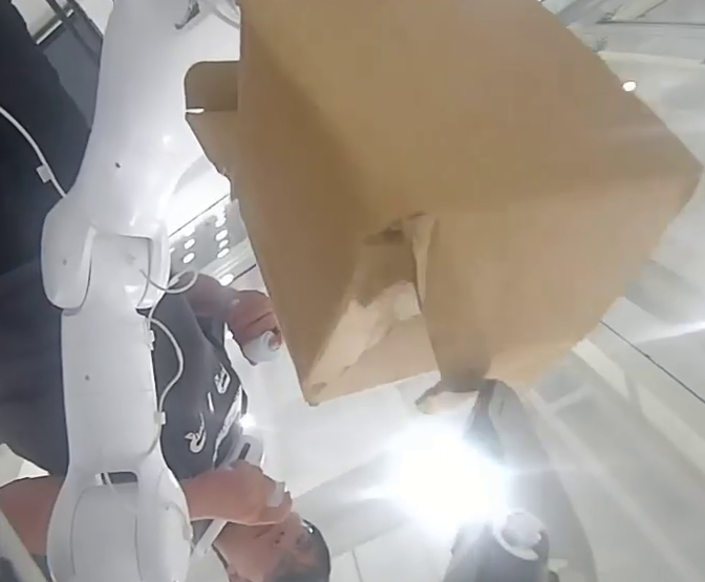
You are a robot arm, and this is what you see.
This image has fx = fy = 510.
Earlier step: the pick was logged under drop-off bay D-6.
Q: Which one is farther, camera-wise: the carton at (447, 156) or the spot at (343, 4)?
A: The spot at (343, 4).
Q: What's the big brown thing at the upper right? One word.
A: Box
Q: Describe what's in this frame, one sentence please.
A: A torn brown cardboard box fills the upper right, with a white robot arm on the left, a person in a dark shirt behind it, and a bright light near the bottom.
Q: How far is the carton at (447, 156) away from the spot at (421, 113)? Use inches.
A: 0.5 inches.
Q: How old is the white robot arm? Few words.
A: Can't tell from the photo.
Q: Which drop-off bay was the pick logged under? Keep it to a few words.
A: Bay D-6.
